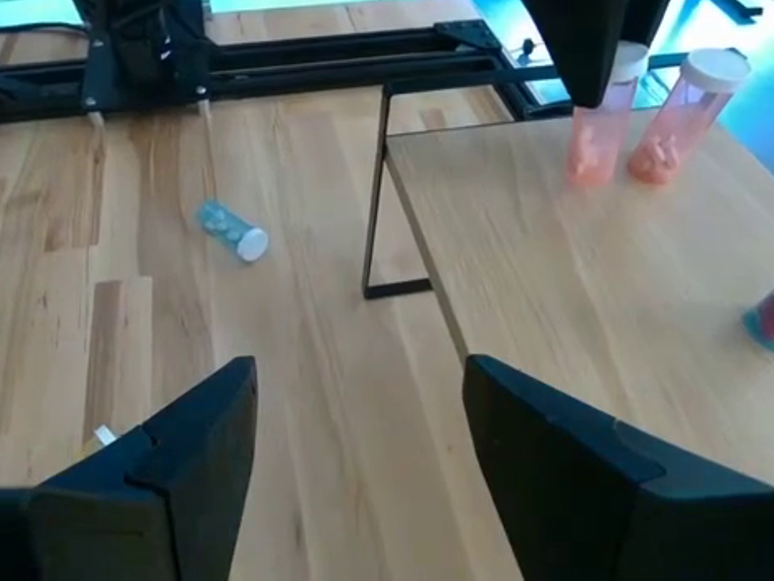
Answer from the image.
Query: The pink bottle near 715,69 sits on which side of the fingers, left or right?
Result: right
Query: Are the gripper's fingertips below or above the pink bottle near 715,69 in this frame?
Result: below
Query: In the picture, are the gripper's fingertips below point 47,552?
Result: no
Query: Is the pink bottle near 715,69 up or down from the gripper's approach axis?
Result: up
